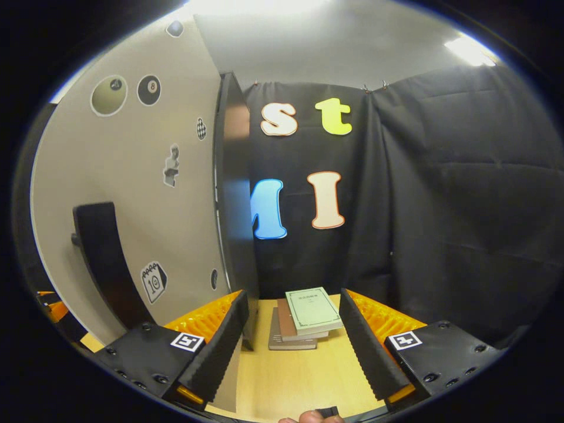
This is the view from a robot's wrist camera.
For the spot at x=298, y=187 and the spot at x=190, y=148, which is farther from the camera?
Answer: spot at x=298, y=187
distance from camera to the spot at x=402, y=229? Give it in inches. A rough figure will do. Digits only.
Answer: 29
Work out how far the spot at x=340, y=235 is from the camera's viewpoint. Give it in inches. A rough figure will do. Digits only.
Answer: 36
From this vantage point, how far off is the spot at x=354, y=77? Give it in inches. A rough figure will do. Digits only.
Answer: 36
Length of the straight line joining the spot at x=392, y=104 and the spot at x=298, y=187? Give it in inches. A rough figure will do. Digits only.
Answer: 30
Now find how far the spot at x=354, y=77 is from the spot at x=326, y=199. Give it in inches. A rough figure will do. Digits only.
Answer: 41
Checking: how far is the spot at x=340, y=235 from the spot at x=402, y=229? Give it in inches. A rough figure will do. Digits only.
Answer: 12
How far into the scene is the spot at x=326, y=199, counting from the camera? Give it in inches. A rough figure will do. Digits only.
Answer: 36
